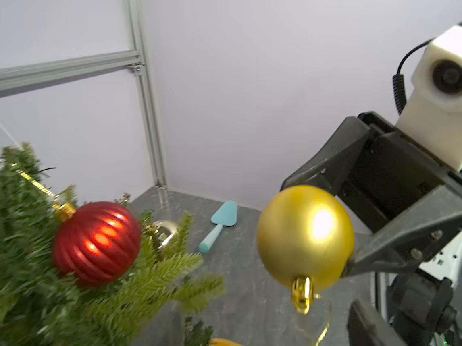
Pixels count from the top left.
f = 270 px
- left or right of the gripper, the red bauble at [98, 237]?
- Left.
- left or right of the gripper, the shiny pale gold ornament at [305, 239]?
- Right.
- would 4 centimetres of forward travel leave the gripper short of the red bauble at [98, 237]
- Yes.
- Along the gripper's forward direction, how far do the fingertips have left to the shiny pale gold ornament at [305, 239] in cm? A rough figure will do.
- 4 centimetres.
